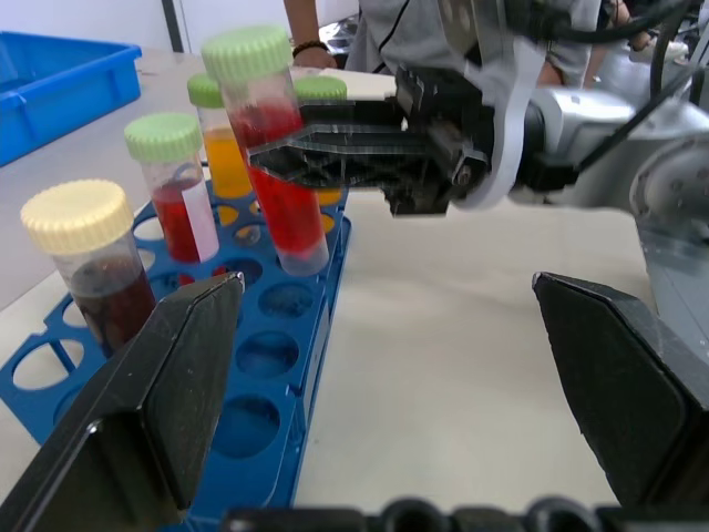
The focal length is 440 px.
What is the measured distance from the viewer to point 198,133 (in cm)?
20.8

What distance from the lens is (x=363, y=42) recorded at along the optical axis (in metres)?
0.926

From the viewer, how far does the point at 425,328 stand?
0.271 m

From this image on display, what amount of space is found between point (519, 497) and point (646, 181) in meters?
0.167

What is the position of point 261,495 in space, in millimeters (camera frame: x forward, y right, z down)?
(150, -32, 79)

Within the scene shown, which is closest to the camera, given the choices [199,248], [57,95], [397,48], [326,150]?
[326,150]

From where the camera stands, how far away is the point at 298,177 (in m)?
0.187

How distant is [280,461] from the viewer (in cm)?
15.8

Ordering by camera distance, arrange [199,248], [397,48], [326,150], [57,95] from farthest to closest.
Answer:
1. [397,48]
2. [57,95]
3. [199,248]
4. [326,150]

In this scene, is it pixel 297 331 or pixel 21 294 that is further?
pixel 21 294

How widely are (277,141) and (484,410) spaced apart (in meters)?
0.167

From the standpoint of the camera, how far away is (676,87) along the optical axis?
7.59 inches

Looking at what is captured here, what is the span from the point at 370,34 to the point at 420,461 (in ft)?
2.954

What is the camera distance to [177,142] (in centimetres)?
19.8

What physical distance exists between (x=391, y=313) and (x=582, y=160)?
139 mm

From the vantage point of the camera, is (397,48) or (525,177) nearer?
(525,177)

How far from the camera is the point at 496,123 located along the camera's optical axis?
0.182 metres

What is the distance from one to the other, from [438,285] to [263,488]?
185 mm

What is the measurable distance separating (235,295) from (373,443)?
0.472 feet

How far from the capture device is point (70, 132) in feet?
1.642

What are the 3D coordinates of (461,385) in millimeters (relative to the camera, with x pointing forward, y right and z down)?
(238, 58, 65)

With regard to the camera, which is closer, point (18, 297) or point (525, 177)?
point (525, 177)

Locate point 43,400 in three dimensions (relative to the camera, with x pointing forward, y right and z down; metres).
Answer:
(0.177, -0.128, 0.055)
